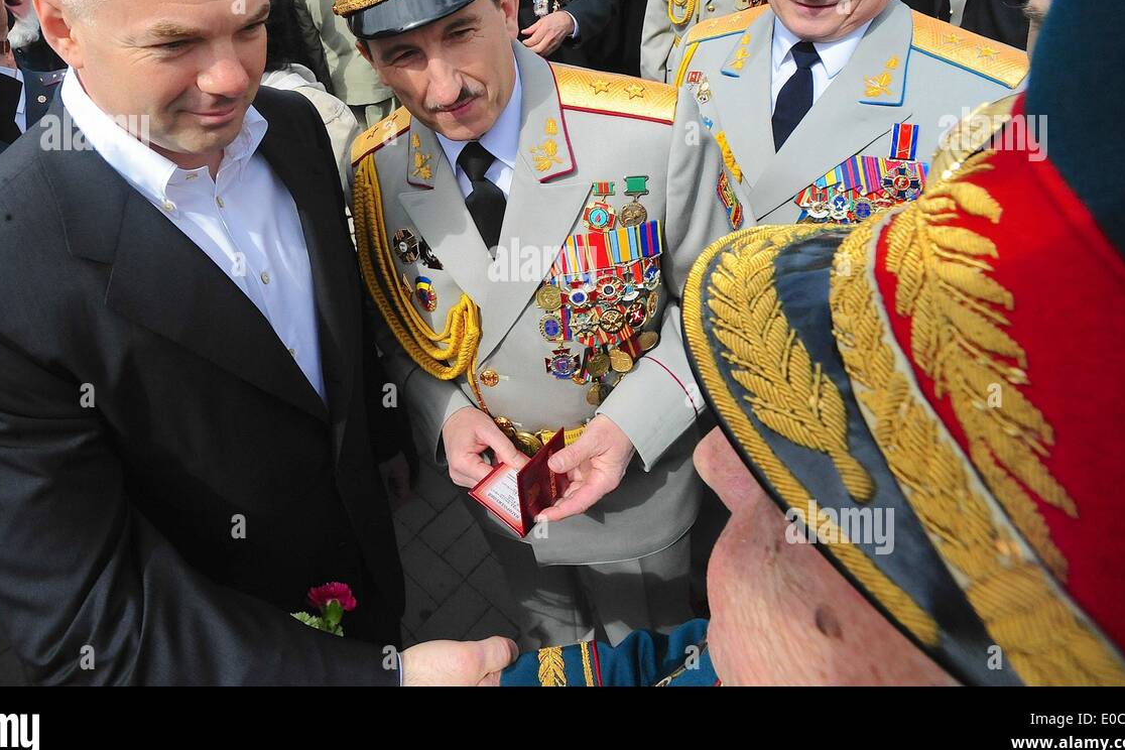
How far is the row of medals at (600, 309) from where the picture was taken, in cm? About 91 centimetres
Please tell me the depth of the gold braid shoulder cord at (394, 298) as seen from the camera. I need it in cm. About 97 centimetres
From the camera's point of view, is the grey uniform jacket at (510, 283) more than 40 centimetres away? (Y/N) Y
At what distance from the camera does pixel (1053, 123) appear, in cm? About 34 centimetres
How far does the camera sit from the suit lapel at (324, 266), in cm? About 84 centimetres
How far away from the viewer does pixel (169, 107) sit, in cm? About 69 centimetres
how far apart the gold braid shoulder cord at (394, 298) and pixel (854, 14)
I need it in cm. About 65 centimetres
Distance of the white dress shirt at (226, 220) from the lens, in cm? About 79 centimetres
